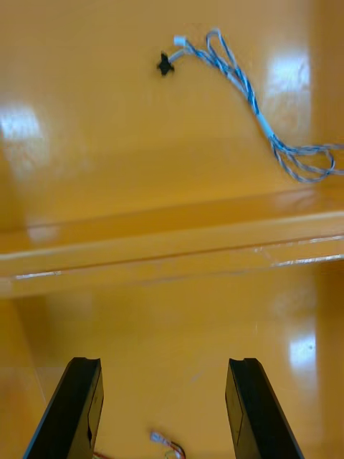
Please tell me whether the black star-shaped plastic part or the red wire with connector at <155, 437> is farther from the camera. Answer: red wire with connector
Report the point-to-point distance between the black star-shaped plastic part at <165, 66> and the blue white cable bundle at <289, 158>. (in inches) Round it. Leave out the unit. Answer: 5
